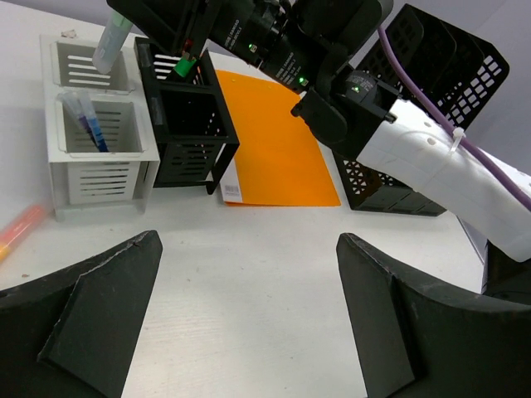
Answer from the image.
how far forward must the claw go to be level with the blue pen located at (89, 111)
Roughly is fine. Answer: Approx. 220 millimeters.
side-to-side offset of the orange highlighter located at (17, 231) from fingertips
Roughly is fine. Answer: 281 millimeters to the left.
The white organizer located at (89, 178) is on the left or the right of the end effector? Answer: left
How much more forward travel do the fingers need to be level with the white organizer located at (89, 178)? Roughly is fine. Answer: Estimated 168 millimeters.
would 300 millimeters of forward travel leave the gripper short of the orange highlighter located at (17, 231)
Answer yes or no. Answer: no
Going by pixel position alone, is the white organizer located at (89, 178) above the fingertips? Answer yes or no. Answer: Yes.
